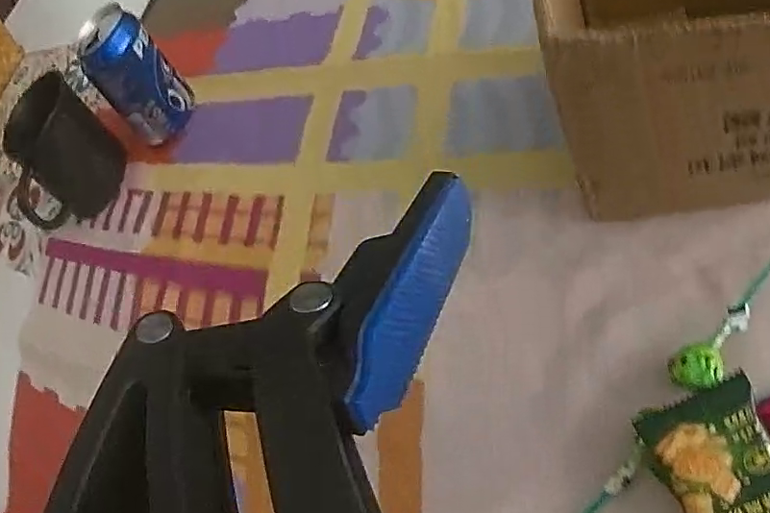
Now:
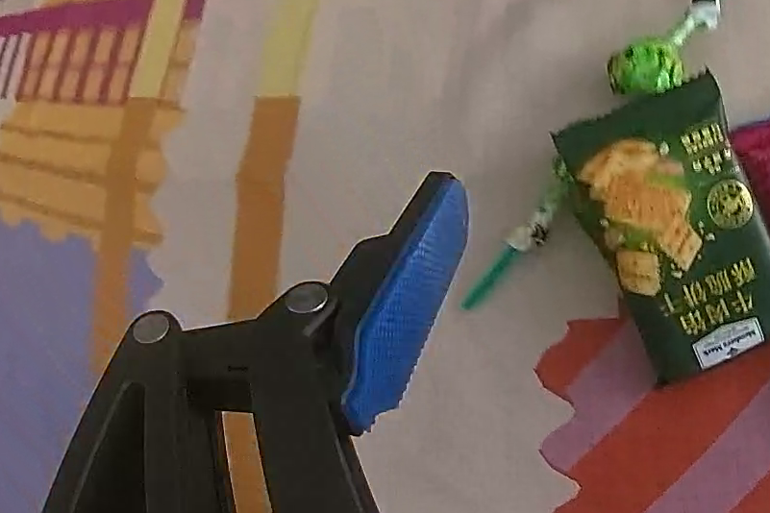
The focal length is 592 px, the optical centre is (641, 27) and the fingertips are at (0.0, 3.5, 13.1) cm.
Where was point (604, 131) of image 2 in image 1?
[669, 419]
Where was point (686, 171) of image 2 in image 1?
[728, 441]
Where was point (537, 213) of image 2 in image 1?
[623, 468]
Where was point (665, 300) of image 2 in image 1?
out of view
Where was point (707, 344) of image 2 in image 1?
out of view
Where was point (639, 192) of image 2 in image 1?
[696, 458]
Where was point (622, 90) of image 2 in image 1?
[679, 384]
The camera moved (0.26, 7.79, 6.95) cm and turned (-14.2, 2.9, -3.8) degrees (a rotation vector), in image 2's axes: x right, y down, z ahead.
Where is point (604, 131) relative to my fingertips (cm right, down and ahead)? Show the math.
Same point in image 1: (669, 419)
Lens distortion: too large to triangulate
Estimated depth ≈ 17.4 cm
Right of the camera = (x − centre x) × depth / focal length = (604 − 641) × 17.4 / 592 = -1.1 cm
Down from the camera = (y − centre y) × depth / focal length = (131 − 27) × 17.4 / 592 = 3.1 cm
From the fingertips = (right, down, depth) − fingertips = (-1.1, 3.1, 17.4) − (0.0, 3.5, 13.1) = (-1.1, -0.4, 4.3) cm
If I closed now, would that point be between the fingertips? no
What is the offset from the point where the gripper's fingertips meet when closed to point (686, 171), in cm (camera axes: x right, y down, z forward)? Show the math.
Same point in image 1: (728, 441)
Lens distortion: too large to triangulate
Estimated depth ≈ 16.8 cm
Right of the camera = (x − centre x) × depth / focal length = (686 − 641) × 16.8 / 592 = 1.3 cm
Down from the camera = (y − centre y) × depth / focal length = (171 − 27) × 16.8 / 592 = 4.1 cm
From the fingertips = (right, down, depth) − fingertips = (1.3, 4.1, 16.8) − (0.0, 3.5, 13.1) = (1.3, 0.6, 3.7) cm
If I closed now, would that point be between the fingertips? no
